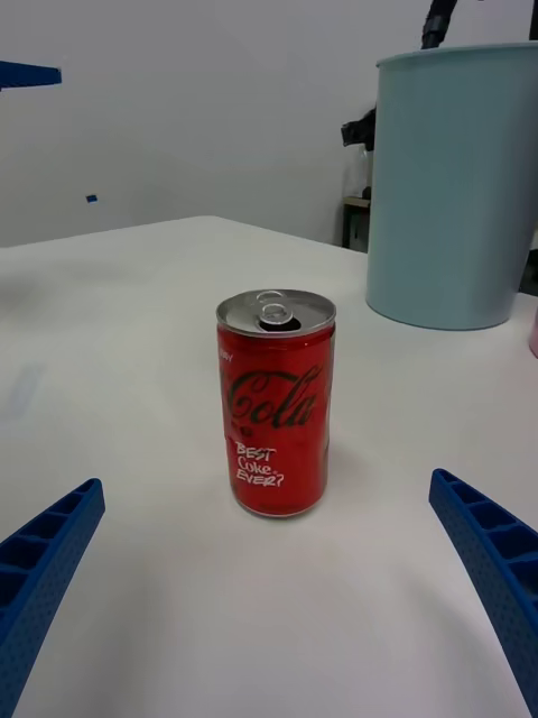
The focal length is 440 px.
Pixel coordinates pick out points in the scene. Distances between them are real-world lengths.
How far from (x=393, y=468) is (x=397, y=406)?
64 millimetres

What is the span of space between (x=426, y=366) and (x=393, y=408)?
72 mm

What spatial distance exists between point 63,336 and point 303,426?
31.2 centimetres

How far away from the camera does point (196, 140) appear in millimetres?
1414

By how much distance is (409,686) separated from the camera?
0.151 meters

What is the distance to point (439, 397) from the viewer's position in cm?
31.1

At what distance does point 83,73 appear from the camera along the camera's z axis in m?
1.157

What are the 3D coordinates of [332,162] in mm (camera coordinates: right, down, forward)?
(277, -822, 1796)

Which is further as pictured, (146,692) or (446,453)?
(446,453)

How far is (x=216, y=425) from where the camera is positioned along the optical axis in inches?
11.29

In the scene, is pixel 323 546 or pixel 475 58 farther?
pixel 475 58

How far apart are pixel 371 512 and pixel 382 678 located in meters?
0.077

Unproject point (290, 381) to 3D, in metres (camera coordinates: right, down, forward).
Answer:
(0.011, 0.008, 0.178)

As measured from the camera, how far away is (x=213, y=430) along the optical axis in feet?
0.929

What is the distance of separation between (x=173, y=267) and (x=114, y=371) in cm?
29.2

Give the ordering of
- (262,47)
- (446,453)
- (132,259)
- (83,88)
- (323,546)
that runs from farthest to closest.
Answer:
(262,47)
(83,88)
(132,259)
(446,453)
(323,546)

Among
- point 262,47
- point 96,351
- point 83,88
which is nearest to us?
point 96,351

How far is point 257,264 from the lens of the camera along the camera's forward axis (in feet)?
2.011

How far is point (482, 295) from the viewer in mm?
393

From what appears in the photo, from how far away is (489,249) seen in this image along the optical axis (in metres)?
0.372

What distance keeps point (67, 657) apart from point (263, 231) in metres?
0.723

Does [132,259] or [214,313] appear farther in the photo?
[132,259]

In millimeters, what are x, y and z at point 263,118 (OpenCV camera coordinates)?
(-3, -857, 1534)
